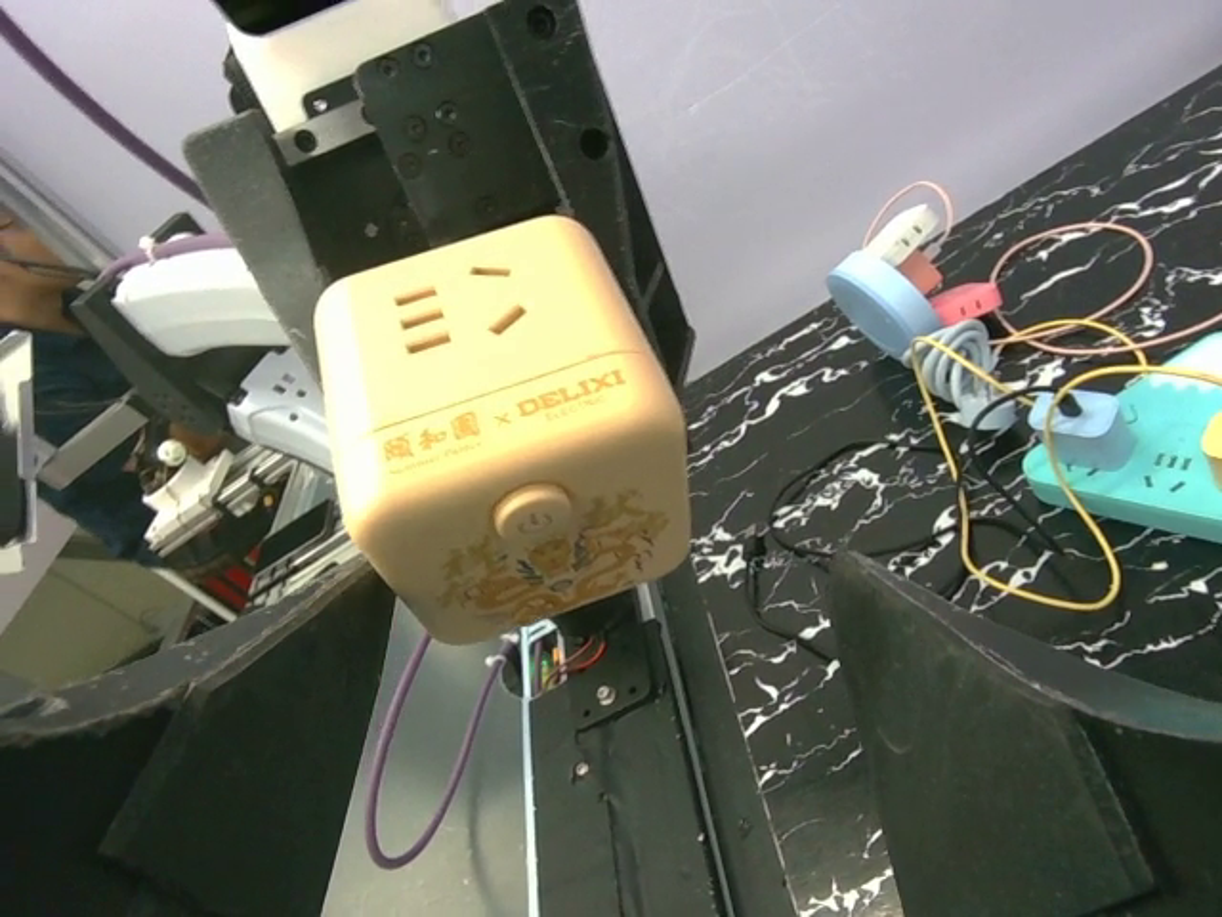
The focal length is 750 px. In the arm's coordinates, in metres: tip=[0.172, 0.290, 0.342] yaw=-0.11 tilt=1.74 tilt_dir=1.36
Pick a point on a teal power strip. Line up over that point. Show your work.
Teal power strip: pixel (1165, 491)
Where the gripper would land: (609, 564)
Gap right in the image ≈ 0.180 m
Gap up in the image ≈ 0.200 m
Image right, in the arm's axes = (cos(yaw), sin(yaw)) = (cos(-0.11), sin(-0.11)) = (0.994, -0.110)
Image up, in the arm's axes = (-sin(yaw), cos(yaw)) = (0.110, 0.994)
Move = gap right · image right + gap up · image up = 0.180 · (0.994, -0.110) + 0.200 · (0.110, 0.994) = (0.201, 0.179) m
Target = tip + move = (0.172, 0.290) + (0.201, 0.179) = (0.373, 0.469) m
Length of the move = √(0.201² + 0.179²) = 0.269 m
Lined up already (within 0.02 m)? 0.269 ≥ 0.02, so no
